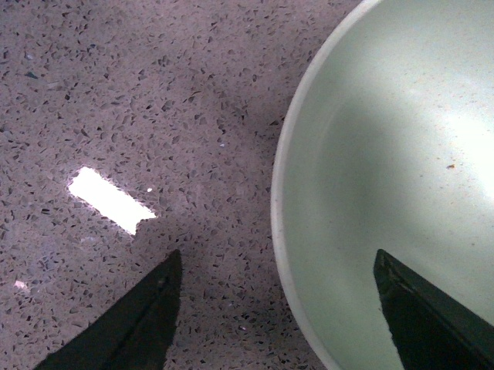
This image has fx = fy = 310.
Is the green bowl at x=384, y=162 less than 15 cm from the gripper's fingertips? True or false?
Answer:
true
